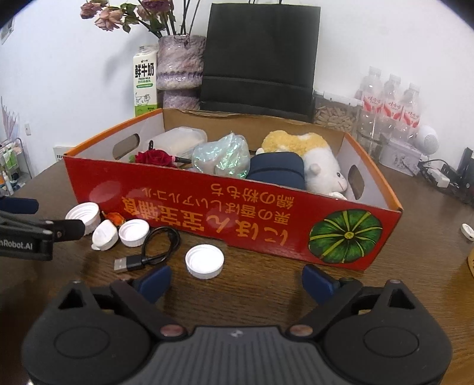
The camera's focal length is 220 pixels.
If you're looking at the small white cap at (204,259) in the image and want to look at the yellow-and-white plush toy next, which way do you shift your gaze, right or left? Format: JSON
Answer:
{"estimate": "right"}
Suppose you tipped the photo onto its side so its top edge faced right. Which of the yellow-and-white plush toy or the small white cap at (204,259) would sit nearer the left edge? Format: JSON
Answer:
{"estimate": "the small white cap"}
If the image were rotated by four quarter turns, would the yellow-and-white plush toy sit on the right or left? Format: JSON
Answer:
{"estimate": "right"}
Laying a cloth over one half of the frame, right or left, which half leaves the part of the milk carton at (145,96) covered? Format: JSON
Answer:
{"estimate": "left"}
